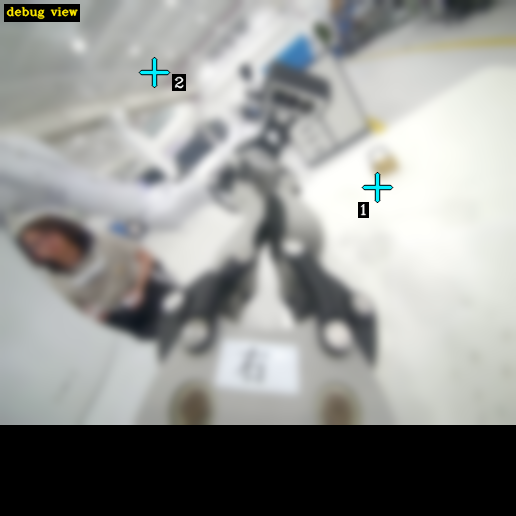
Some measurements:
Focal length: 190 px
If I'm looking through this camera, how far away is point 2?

Estimated at 4.91 m.

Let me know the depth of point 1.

0.37 m or so.

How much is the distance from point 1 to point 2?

The distance is about 6.46 m.

